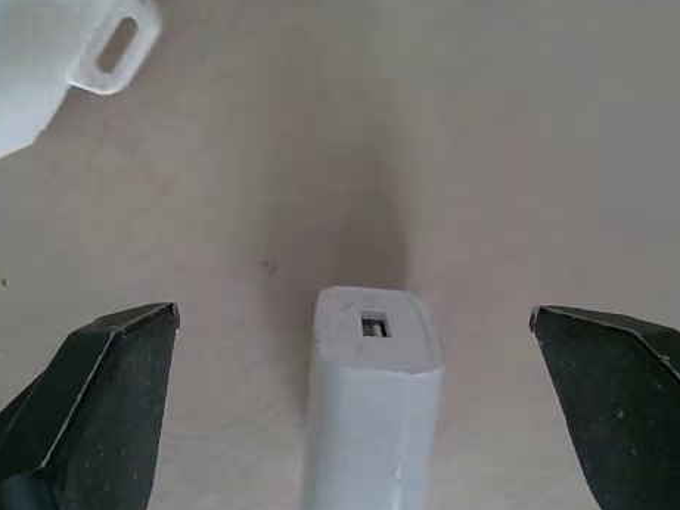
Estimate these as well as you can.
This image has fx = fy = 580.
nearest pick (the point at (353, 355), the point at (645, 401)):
the point at (645, 401)
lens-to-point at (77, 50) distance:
11.7 centimeters
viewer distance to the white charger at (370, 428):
11.0 centimeters
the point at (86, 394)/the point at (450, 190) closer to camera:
the point at (86, 394)
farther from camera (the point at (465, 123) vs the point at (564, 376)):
the point at (465, 123)
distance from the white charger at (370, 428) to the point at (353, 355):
1.4 centimeters
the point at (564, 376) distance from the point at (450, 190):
5.7 centimeters
